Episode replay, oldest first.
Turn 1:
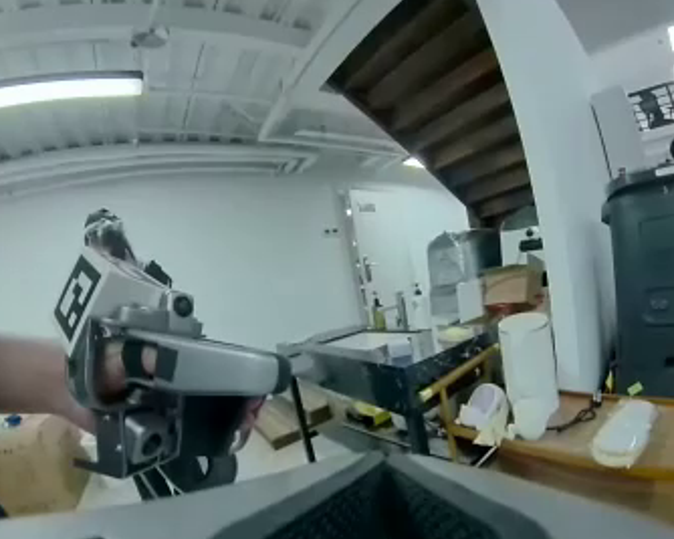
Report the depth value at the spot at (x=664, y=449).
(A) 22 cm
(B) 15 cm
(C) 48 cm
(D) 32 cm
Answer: D
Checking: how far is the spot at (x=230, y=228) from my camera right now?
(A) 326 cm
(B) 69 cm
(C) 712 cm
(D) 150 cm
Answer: A
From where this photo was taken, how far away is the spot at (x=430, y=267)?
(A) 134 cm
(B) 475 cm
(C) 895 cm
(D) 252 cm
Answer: D
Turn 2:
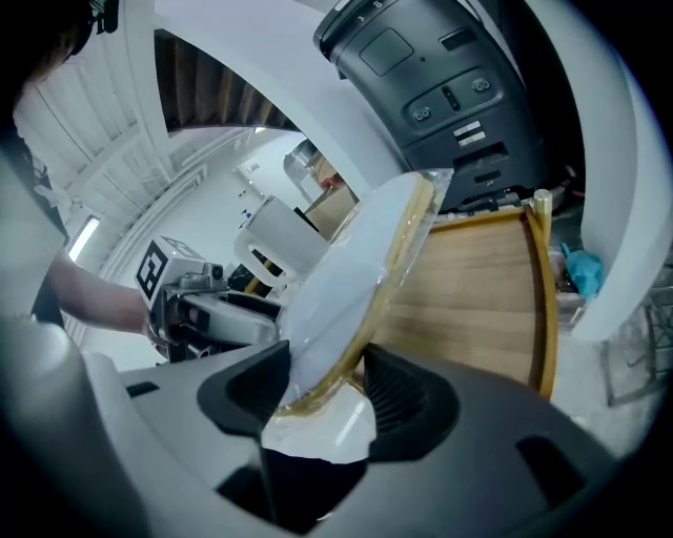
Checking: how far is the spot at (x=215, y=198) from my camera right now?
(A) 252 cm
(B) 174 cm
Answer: A
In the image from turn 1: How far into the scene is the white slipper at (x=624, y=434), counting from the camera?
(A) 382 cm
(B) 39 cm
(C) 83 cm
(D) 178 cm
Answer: B
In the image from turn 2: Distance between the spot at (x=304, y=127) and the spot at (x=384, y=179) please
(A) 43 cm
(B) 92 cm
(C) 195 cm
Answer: A
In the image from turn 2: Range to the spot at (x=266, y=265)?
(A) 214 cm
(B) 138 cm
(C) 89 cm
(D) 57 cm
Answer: D
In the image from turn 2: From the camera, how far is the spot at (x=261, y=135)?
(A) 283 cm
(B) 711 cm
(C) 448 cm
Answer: A
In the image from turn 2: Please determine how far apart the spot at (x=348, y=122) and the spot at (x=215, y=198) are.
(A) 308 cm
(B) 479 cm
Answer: A
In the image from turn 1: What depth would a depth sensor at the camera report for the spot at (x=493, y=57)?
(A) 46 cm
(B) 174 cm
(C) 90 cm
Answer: B
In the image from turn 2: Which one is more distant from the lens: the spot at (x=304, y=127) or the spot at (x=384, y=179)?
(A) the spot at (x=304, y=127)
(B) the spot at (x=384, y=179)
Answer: B
